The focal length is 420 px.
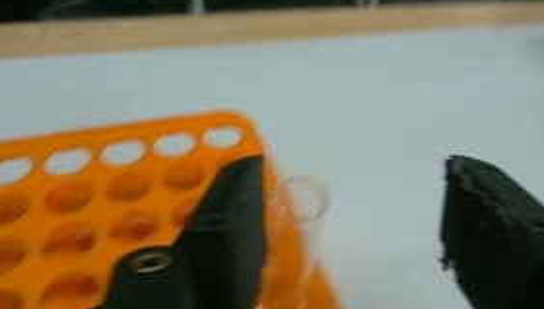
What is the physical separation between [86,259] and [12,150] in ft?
0.23

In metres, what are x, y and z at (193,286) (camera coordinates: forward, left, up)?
(0.076, 0.014, -0.024)

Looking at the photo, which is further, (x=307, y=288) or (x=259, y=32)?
(x=259, y=32)

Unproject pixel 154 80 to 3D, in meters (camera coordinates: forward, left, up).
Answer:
(0.324, 0.085, 0.054)

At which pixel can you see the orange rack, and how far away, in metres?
[51,234], 0.163 metres

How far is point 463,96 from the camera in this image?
1.111 feet

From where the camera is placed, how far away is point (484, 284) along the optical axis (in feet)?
0.25

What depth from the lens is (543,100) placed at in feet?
1.12

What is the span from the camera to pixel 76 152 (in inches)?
8.15

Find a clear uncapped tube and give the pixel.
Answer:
(298,224)

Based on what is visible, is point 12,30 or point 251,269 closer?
point 251,269

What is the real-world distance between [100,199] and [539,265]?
159mm

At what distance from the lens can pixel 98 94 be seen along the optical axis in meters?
0.31

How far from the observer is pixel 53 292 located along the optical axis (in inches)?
5.83

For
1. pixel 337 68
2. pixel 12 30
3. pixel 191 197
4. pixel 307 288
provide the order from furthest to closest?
pixel 12 30 > pixel 337 68 > pixel 191 197 > pixel 307 288

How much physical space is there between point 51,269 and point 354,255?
0.14 m

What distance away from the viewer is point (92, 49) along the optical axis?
15.16 inches

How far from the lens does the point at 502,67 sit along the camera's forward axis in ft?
1.24

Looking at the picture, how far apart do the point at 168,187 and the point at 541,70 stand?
1.214 feet
